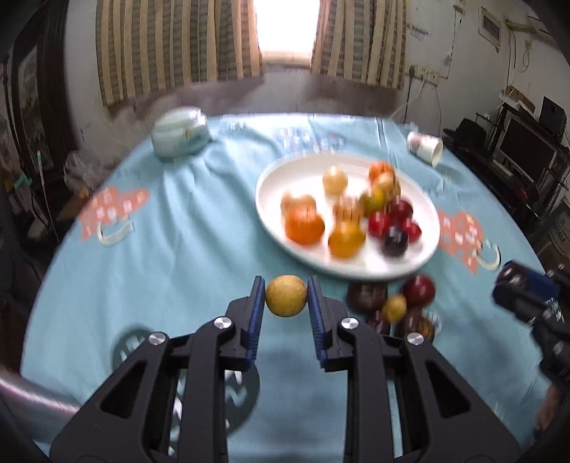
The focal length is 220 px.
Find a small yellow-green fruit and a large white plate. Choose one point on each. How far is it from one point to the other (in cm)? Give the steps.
Small yellow-green fruit: at (285, 293), depth ≈ 11.4 cm
Large white plate: at (298, 174), depth ≈ 34.3 cm
Gap across the image ≈ 12.0 cm
Depth gap = 34.3 − 11.4 = 22.9 cm
Total distance = √(gap across the image² + depth gap²) = √(12.0² + 22.9²) = 25.9 cm
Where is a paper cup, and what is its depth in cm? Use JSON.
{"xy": [426, 147], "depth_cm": 41.1}
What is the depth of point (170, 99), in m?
0.870
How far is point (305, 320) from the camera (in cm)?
19.4
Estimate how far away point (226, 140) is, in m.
0.461
